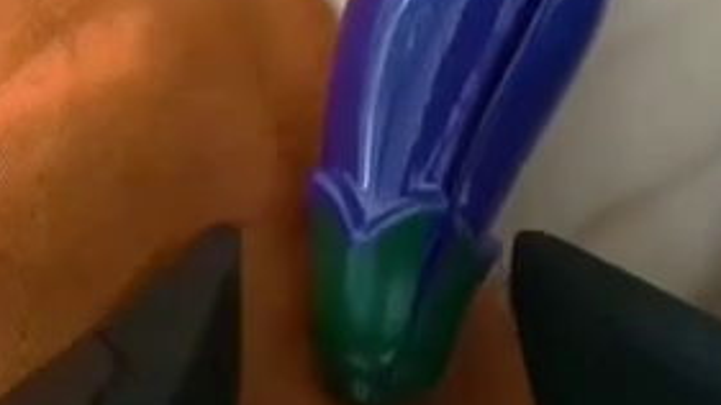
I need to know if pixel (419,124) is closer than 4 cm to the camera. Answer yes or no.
No
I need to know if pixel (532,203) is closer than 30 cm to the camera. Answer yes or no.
Yes
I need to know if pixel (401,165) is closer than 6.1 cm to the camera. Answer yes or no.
No
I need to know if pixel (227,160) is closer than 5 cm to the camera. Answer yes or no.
No
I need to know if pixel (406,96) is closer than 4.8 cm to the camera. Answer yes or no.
No
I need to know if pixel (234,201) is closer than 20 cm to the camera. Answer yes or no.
Yes
